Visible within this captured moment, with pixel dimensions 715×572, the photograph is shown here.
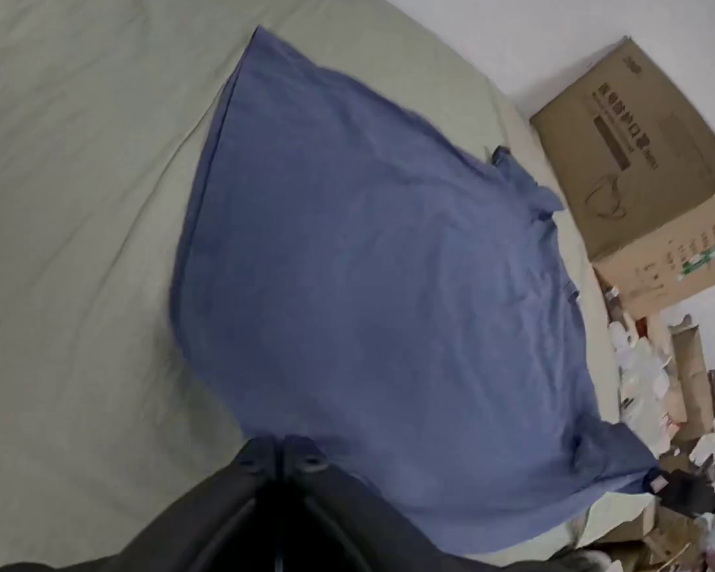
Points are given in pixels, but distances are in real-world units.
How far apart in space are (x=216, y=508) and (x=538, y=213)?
688 mm

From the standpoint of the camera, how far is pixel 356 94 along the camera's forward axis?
1.377 ft

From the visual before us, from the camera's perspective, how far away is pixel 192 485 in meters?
0.168

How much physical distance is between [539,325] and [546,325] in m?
0.025

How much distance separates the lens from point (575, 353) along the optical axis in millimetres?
519

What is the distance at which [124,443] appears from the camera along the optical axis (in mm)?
154

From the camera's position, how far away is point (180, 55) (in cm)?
28.2

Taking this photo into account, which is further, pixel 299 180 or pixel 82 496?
pixel 299 180

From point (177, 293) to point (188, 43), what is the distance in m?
0.273

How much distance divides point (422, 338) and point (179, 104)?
0.927 feet

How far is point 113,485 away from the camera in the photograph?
142 millimetres

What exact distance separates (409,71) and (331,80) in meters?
0.265

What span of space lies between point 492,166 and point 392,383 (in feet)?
1.509

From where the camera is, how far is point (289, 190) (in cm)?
28.7

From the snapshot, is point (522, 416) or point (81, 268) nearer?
point (81, 268)

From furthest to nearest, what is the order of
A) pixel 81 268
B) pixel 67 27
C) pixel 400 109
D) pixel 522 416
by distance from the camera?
pixel 400 109
pixel 522 416
pixel 67 27
pixel 81 268

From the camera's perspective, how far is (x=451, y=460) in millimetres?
287

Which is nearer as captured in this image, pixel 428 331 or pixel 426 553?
pixel 426 553

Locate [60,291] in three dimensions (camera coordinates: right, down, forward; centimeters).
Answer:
(-16.0, 0.3, 15.8)

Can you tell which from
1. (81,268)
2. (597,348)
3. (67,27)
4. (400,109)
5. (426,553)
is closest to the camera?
(426,553)

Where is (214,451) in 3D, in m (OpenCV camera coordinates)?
(-0.076, 0.093, 0.183)

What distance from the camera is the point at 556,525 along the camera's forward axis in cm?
36.6

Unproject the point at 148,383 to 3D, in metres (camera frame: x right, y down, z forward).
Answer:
(-0.111, 0.054, 0.174)
